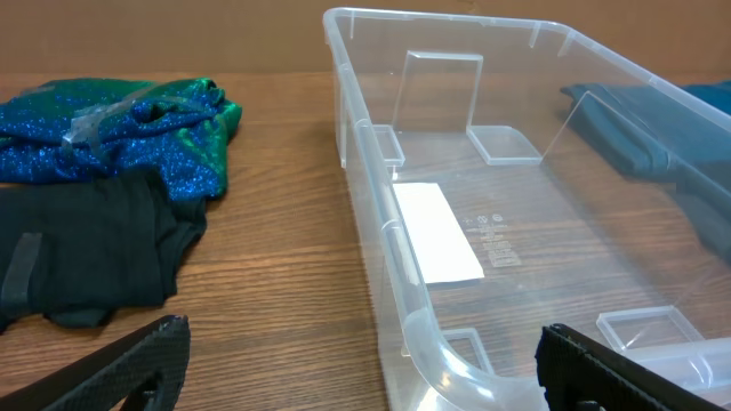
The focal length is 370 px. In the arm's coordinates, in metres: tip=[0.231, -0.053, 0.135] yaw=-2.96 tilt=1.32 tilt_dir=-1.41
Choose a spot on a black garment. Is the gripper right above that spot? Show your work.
Black garment: pixel (118, 233)
Spot straight below the gripper: below the image
Gap right in the image ≈ -0.165 m
Gap up in the image ≈ 0.134 m
Image right, in the arm's axes = (cos(yaw), sin(yaw)) = (cos(-2.96), sin(-2.96)) = (-0.984, -0.181)
Image up, in the arm's axes = (-sin(yaw), cos(yaw)) = (0.181, -0.984)
Move = gap right · image right + gap up · image up = -0.165 · (-0.984, -0.181) + 0.134 · (0.181, -0.984) = (0.187, -0.102) m
New position = tip + move = (0.231, -0.053) + (0.187, -0.102) = (0.418, -0.155) m
Length of the move = √(0.187² + (-0.102)²) = 0.213 m
Lined up (within 0.02 m)? 0.213 ≥ 0.02, so no
